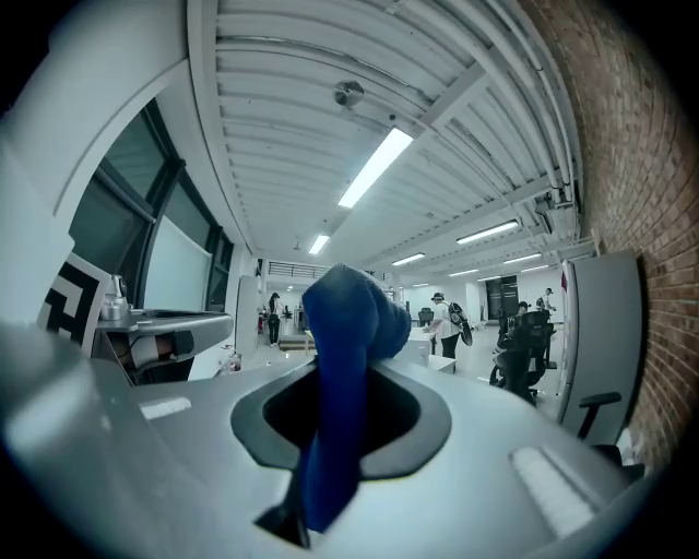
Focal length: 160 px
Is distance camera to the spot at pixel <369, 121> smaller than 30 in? nope
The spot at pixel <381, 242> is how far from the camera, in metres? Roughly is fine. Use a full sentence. The spot at pixel <381, 242> is at a depth of 4.07 m.
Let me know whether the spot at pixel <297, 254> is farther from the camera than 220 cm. yep
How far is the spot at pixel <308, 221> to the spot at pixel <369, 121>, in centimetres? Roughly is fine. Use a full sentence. The spot at pixel <369, 121> lies at a distance from the spot at pixel <308, 221> of about 214 cm.
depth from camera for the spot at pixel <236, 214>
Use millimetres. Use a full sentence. The range from the camera to the spot at pixel <236, 214> is 2391 mm.
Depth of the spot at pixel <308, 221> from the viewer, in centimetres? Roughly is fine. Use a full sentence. Along the camera's viewing axis, the spot at pixel <308, 221> is 303 cm out.
